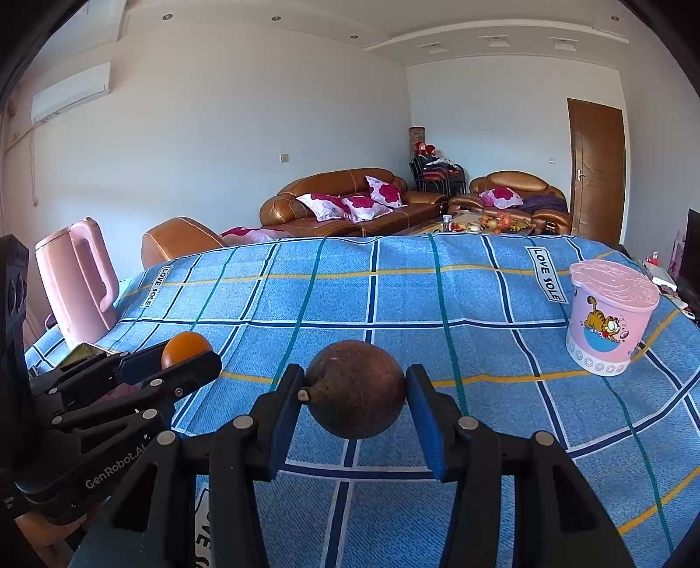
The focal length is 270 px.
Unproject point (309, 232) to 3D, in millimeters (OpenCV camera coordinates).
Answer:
(-325, -515, 1949)

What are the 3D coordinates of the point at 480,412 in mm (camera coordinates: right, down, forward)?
(92, 81, 167)

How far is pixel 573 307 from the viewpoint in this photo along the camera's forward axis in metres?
0.196

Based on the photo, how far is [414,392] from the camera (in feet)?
0.323

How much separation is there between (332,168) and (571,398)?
322.8 centimetres

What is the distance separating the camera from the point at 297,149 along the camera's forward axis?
8.265 feet

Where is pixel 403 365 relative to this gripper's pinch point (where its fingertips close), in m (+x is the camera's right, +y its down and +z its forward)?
(0.043, 0.019, 0.096)

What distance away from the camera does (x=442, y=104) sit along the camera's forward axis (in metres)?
3.189

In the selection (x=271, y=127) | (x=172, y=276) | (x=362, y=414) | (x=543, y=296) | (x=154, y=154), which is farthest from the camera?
(x=271, y=127)

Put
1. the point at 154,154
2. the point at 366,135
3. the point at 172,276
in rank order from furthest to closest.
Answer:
the point at 366,135 → the point at 154,154 → the point at 172,276

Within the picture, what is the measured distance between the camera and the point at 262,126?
215.1cm

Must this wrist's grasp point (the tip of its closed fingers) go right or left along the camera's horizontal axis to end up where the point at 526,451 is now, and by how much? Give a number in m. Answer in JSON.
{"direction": "right", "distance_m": 0.052}

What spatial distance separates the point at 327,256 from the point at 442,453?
0.316 m

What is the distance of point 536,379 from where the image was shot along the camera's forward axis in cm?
18.4

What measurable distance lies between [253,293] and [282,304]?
0.176 ft

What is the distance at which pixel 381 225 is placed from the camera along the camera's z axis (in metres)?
2.311

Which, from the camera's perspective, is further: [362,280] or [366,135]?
[366,135]

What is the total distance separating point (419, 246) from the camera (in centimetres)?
33.7

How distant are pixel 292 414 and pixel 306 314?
0.209 metres

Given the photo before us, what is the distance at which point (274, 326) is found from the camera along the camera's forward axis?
29.0cm

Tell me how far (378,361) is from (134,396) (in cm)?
11.2

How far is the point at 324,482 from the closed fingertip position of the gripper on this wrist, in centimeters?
8.0

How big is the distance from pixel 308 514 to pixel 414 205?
3144 mm

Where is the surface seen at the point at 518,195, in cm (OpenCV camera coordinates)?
(196.7, -125.8, 258.3)

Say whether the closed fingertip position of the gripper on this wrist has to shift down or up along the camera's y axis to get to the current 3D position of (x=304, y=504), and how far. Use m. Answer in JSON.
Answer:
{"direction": "down", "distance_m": 0.086}

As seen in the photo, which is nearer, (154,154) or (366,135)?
(154,154)
